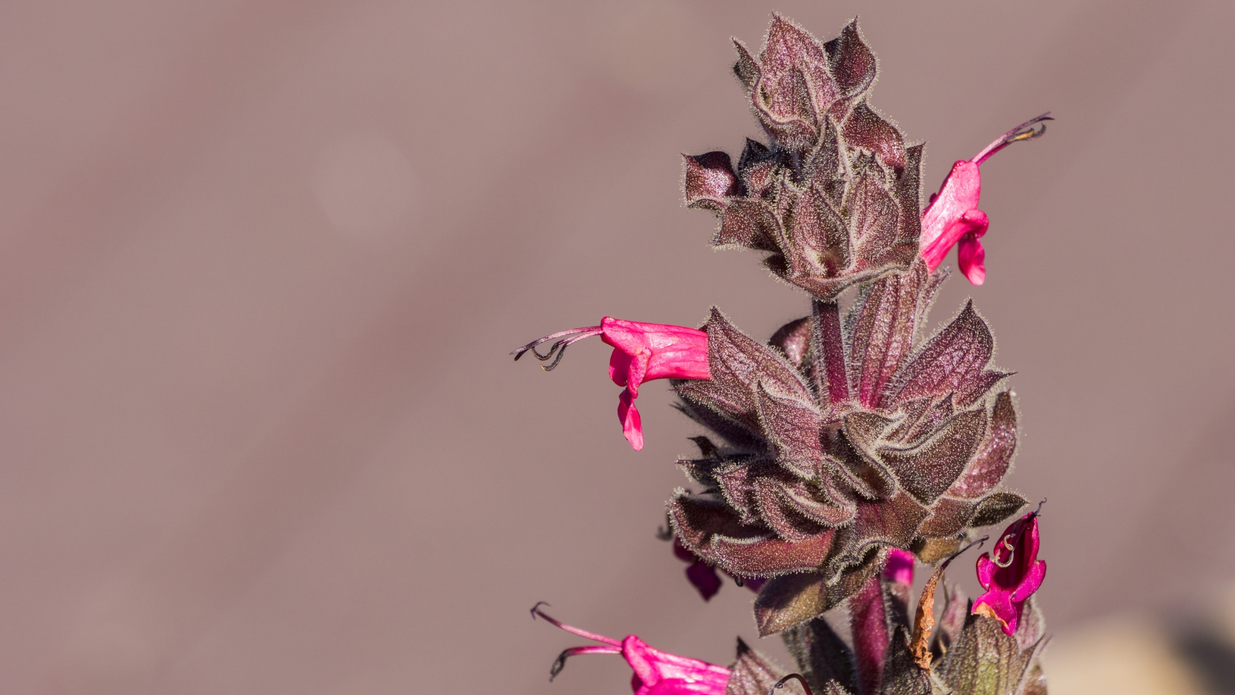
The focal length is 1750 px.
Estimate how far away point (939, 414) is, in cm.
24.5
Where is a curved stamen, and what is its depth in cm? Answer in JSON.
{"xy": [572, 627], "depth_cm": 29.8}
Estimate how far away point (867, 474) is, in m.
0.247
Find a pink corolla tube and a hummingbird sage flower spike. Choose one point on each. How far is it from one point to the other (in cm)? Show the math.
Pink corolla tube: at (636, 359), depth ≈ 25.0 cm
Hummingbird sage flower spike: at (846, 445), depth ≈ 24.5 cm
Offset across the image ≈ 3.2 cm
Depth offset = 25.0 - 24.5 = 0.5 cm
Total distance = sqrt(offset across the image^2 + depth offset^2) = sqrt(3.2^2 + 0.5^2) = 3.2 cm
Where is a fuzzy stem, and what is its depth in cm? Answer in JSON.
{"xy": [830, 352], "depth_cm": 25.3}
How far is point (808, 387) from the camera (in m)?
0.255
